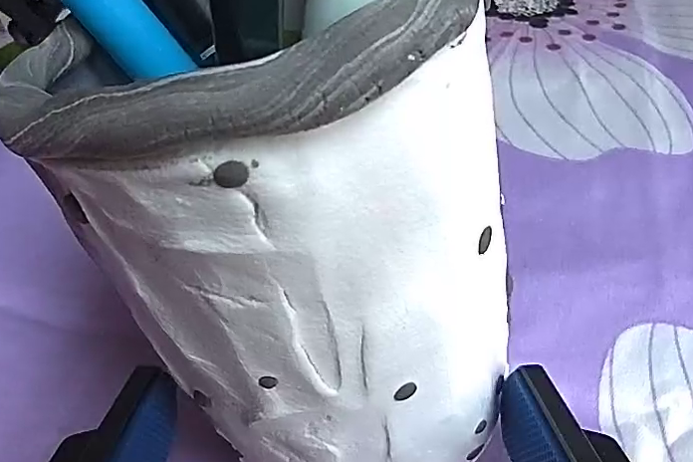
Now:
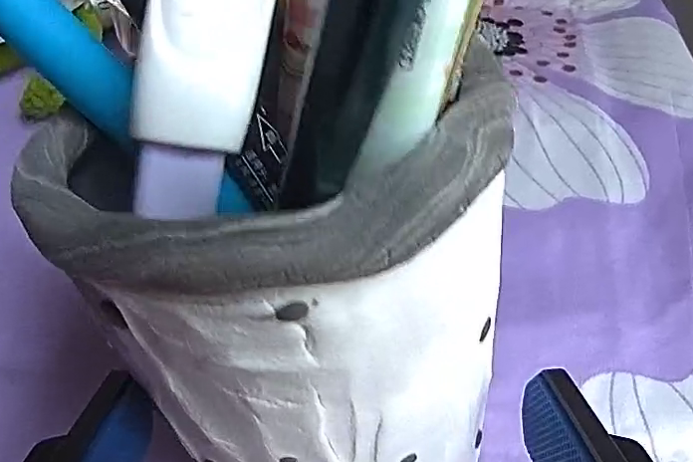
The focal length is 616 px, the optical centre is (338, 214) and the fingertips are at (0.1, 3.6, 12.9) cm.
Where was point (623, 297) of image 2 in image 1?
[668, 245]
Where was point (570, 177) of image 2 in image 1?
[615, 129]
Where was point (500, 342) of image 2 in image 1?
[533, 289]
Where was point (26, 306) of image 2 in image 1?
[58, 266]
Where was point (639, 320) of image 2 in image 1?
[684, 269]
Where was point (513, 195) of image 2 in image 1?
[554, 145]
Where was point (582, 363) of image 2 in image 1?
[620, 313]
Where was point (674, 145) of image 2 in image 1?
out of view
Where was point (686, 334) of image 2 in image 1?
out of view
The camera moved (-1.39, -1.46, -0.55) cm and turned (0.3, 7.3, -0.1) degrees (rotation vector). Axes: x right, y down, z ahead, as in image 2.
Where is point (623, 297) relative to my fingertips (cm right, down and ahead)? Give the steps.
Same point in image 1: (668, 245)
Lens distortion: too large to triangulate
Depth by eye: about 16.4 cm
Right of the camera: about 8.3 cm
Down from the camera: about 2.4 cm
Offset = (right, down, depth) - fingertips = (8.3, 2.4, 16.4) - (0.1, 3.6, 12.9) = (8.2, -1.2, 3.5) cm
Between the fingers? no
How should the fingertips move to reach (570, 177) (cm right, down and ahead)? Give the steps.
Same point in image 1: (615, 129)
Lens distortion: too large to triangulate
Depth by eye: about 20.6 cm
Right of the camera: about 8.1 cm
Down from the camera: about -1.3 cm
Offset = (right, down, depth) - fingertips = (8.1, -1.3, 20.6) - (0.1, 3.6, 12.9) = (8.0, -4.9, 7.7) cm
Between the fingers? no
